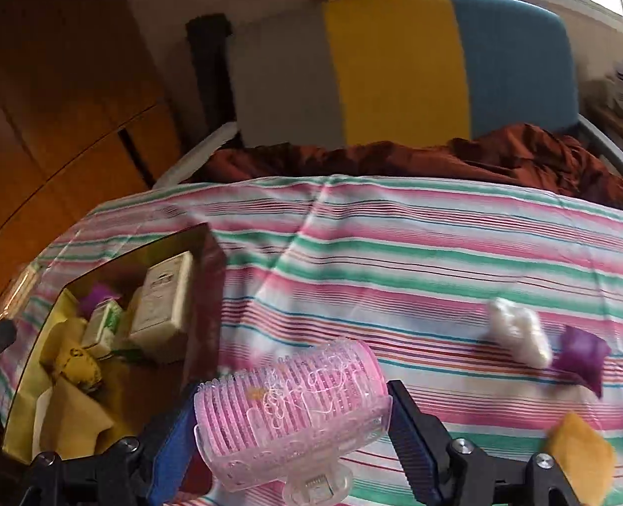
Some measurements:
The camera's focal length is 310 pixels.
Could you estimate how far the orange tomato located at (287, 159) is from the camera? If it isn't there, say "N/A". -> N/A
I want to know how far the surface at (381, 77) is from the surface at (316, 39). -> 22.8 centimeters or so.
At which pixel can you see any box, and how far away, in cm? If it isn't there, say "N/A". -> (52, 312), 31.1 centimeters
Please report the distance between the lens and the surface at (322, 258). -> Maybe 32.6 centimeters.
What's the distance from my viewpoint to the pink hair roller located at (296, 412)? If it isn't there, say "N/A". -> 8.5 centimeters.
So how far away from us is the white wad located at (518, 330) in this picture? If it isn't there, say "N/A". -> It's roughly 17.5 centimeters from the lens.
